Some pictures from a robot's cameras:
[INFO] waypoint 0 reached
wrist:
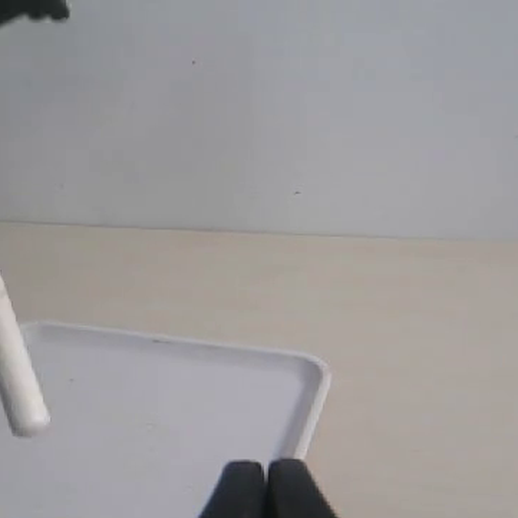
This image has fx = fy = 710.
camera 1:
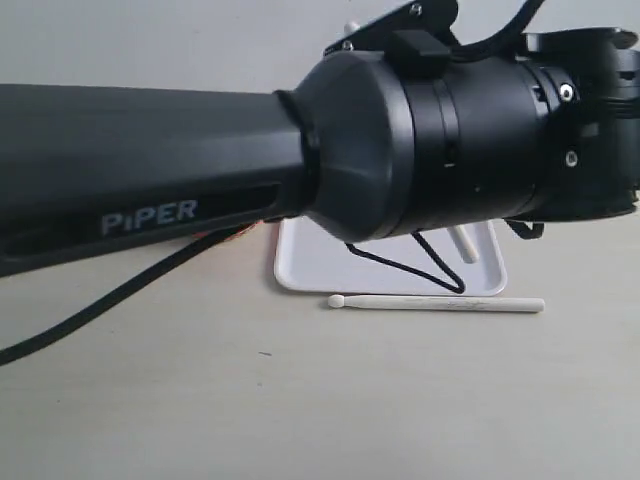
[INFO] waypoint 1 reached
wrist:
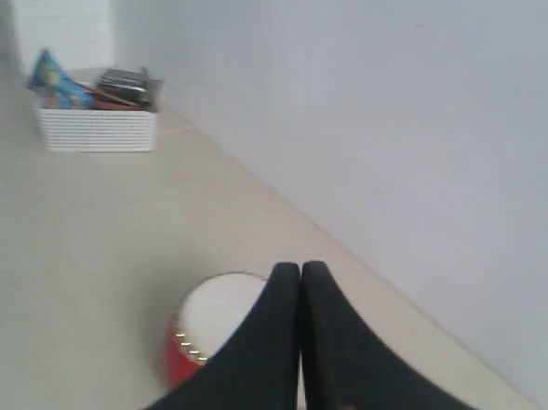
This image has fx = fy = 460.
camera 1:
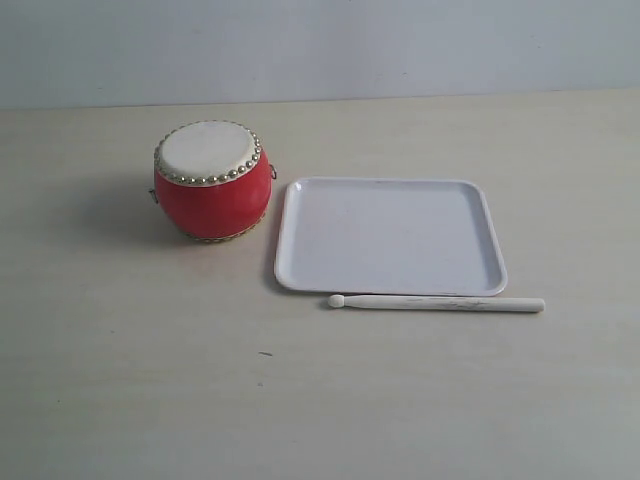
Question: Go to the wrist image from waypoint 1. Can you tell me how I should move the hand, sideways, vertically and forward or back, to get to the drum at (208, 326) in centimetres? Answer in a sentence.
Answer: Along the gripper's own axes, the drum at (208, 326) is offset from the fingertips by 8.4 cm to the left, 23.0 cm down and 26.5 cm forward.

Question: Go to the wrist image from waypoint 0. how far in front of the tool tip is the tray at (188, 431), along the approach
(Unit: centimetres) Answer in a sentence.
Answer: Along the tool axis, the tray at (188, 431) sits beyond the tool tip by 28.3 cm.

